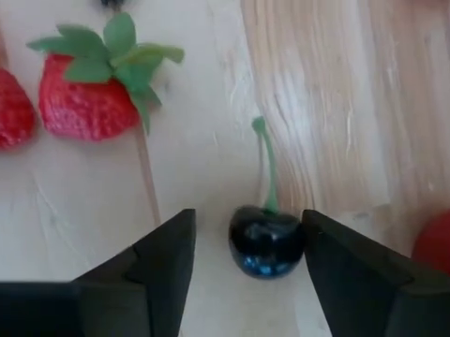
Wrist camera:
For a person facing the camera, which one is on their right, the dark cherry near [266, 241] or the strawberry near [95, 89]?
the strawberry

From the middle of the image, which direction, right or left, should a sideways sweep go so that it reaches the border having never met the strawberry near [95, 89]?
right

